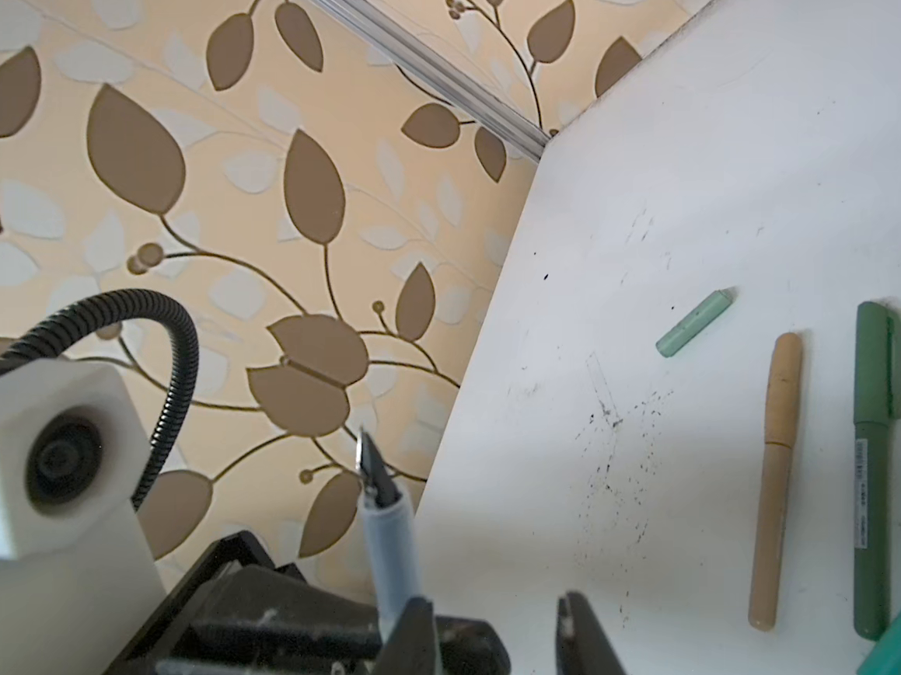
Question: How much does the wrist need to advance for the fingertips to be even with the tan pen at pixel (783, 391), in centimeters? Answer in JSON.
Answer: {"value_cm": 16.9}

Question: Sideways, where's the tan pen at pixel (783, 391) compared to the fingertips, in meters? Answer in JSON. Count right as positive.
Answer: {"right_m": 0.152}

